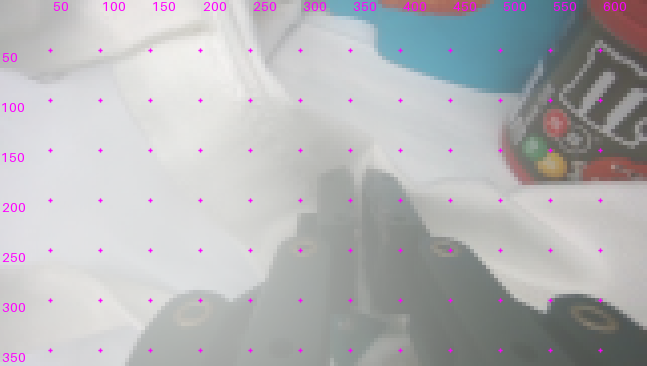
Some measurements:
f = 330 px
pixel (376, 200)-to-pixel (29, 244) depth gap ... 37 mm.
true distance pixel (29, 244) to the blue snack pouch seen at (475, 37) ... 191 mm.
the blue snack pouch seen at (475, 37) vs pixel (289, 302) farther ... The blue snack pouch seen at (475, 37).
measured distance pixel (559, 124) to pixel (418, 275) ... 73 mm.
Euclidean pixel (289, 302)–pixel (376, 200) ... 37 mm.
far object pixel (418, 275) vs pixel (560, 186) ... Pixel (560, 186).
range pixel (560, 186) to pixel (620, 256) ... 23 mm.
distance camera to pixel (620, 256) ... 87 mm.
